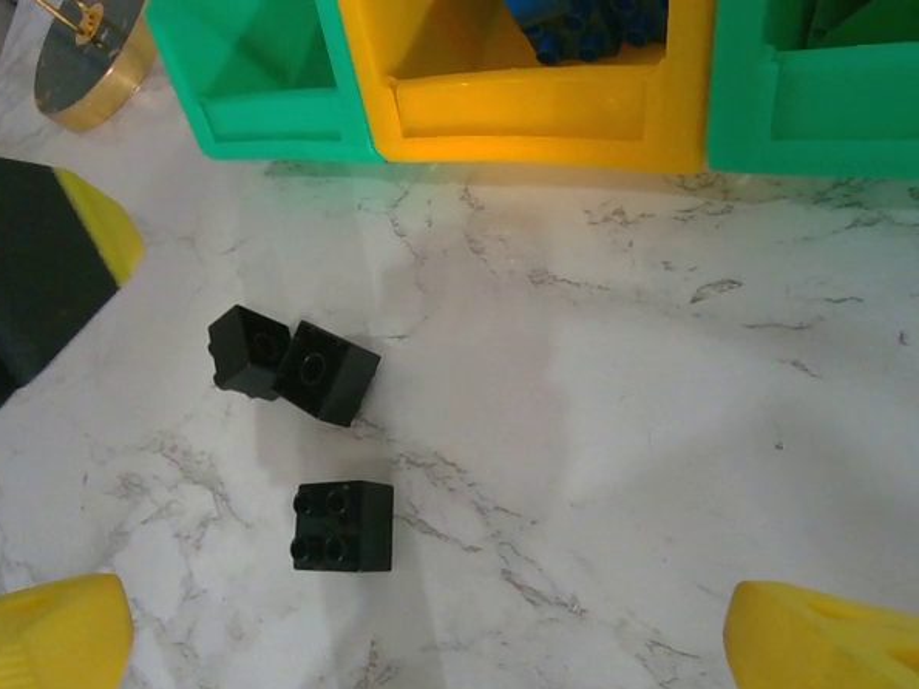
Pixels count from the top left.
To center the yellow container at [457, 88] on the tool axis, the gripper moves 0.9 centimetres to the right and 7.5 centimetres up.
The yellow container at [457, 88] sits 16.9 centimetres from the gripper's fingertips.
